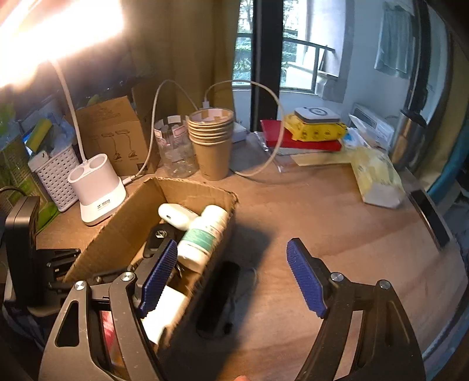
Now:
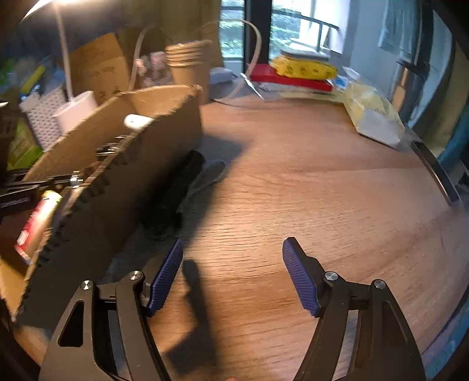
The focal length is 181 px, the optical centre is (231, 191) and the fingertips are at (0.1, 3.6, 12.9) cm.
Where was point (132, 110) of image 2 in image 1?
[161, 196]
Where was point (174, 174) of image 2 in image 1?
[218, 283]
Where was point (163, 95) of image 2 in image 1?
[196, 189]
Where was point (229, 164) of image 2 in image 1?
[261, 259]
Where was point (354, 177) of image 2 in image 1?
[359, 254]
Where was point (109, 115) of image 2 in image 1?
[140, 204]
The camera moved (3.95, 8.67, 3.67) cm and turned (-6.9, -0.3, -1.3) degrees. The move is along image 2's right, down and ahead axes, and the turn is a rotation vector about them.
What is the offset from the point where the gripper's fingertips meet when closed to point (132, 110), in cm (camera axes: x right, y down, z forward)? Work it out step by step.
In image 1: (161, 196)
Lens distortion: too large to triangulate
Depth by eye ~ 21.2 cm
Right of the camera ~ -14.1 cm
Down from the camera ~ -11.7 cm
From the fingertips = (right, down, depth) - fingertips = (-14.1, -11.7, 21.2) - (0.1, 3.6, 12.9) = (-14.2, -15.3, 8.3) cm
Would closing now pinch that exact spot? no
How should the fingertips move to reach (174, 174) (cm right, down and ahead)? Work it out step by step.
In image 1: (218, 283)
Lens distortion: too large to triangulate
Depth by eye ~ 16.6 cm
Right of the camera ~ -5.4 cm
Down from the camera ~ -1.7 cm
From the fingertips = (right, down, depth) - fingertips = (-5.4, -1.7, 16.6) - (0.1, 3.6, 12.9) = (-5.5, -5.3, 3.7) cm
Would closing now pinch that exact spot? no
